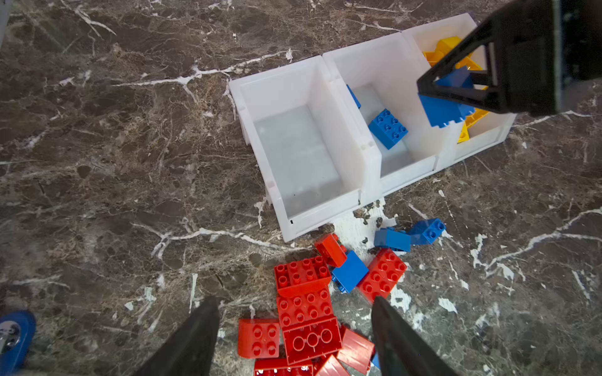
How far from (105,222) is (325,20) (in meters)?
0.46

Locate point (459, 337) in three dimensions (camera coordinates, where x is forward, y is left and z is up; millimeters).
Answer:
(272, -214, -182)

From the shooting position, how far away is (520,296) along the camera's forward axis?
294 mm

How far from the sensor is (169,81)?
1.051 ft

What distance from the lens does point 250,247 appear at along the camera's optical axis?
27.3 centimetres

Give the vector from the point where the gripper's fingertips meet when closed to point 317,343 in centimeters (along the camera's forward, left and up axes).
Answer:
(14.2, -2.6, -11.4)

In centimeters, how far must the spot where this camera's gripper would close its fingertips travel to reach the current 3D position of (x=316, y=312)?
17.1

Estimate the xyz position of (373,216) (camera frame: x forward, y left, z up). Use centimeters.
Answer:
(30.0, -11.2, -3.9)

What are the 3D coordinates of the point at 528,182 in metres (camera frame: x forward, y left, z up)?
(0.342, -0.381, 0.008)

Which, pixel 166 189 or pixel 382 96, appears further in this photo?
pixel 382 96

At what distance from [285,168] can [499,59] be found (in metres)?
0.23

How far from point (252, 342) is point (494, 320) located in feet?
1.05

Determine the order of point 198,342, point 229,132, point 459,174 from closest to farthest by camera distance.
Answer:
point 198,342 < point 229,132 < point 459,174

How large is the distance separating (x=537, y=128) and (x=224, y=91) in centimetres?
54.1

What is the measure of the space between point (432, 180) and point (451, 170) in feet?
0.12

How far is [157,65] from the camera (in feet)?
1.07

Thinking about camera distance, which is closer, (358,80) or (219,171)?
(219,171)

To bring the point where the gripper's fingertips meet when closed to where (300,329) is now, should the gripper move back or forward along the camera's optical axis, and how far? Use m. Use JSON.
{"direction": "forward", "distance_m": 0.144}

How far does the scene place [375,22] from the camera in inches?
15.55

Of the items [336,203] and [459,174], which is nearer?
[336,203]

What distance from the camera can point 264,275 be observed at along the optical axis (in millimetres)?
266

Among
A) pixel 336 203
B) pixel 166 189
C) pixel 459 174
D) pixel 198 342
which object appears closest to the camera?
pixel 198 342

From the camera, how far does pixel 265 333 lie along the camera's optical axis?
23.3 cm

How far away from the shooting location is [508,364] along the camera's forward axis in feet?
0.89

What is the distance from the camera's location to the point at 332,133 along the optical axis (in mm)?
285

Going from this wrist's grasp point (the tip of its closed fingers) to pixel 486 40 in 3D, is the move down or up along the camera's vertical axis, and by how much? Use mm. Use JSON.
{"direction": "up", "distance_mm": 144}

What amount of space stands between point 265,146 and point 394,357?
0.27m
